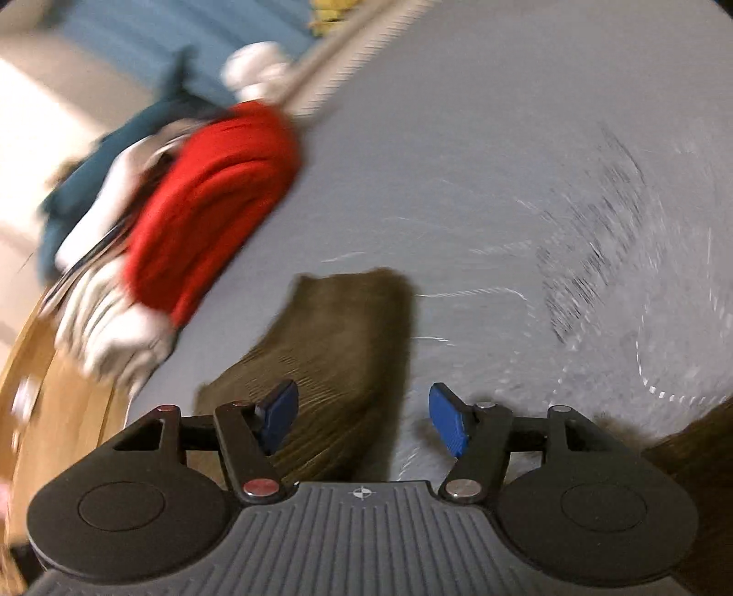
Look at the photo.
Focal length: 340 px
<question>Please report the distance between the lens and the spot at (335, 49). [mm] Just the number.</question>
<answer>900</answer>
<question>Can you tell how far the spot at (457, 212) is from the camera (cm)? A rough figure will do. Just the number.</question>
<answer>25</answer>
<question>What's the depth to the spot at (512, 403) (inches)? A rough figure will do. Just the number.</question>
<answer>6</answer>
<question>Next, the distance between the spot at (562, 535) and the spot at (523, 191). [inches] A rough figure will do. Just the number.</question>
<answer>9</answer>
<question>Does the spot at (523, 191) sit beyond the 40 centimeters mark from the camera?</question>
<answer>no</answer>
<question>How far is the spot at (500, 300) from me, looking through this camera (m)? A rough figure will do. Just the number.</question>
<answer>0.19</answer>
